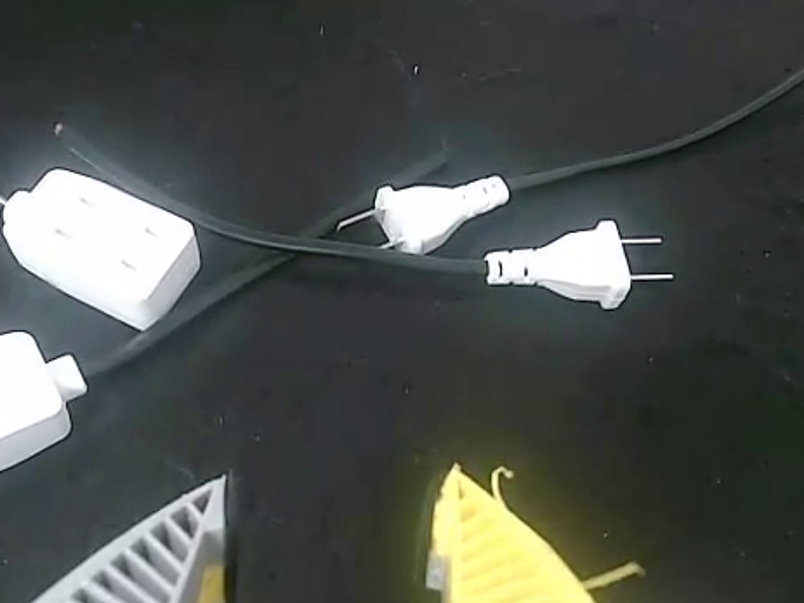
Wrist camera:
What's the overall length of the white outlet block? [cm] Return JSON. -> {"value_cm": 5.7}
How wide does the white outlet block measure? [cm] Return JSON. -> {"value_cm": 3.2}
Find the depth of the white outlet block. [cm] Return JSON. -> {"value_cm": 21.5}
